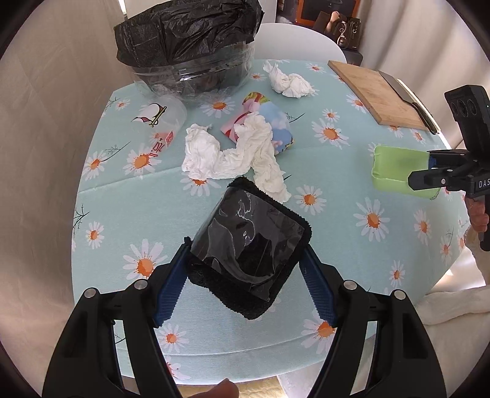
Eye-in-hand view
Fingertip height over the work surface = 8 cm
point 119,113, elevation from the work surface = 0 cm
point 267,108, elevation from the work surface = 4 cm
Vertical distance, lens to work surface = 21 cm
